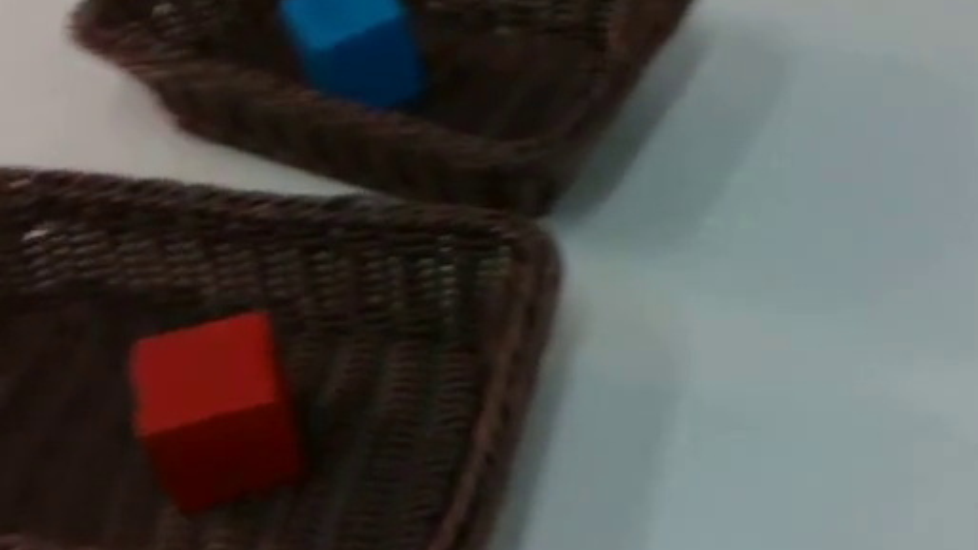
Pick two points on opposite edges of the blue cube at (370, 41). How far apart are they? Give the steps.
Physical span ≈ 5.7 cm
Edge pixels: (305, 70), (410, 25)
Span in pixels = √((410 − 305)² + (70 − 25)²) = 114 px
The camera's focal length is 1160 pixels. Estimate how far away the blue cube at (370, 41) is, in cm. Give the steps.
Distance = focal length × physical span ÷ span in pixels = 1160 × 5.7 ÷ 114 = 58.0 cm
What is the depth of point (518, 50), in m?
0.65
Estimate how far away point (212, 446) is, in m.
0.44
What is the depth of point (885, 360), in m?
0.51
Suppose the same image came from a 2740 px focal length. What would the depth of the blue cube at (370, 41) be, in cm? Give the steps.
Distance = focal length × physical span ÷ span in pixels = 2740 × 5.7 ÷ 114 = 137.0 cm
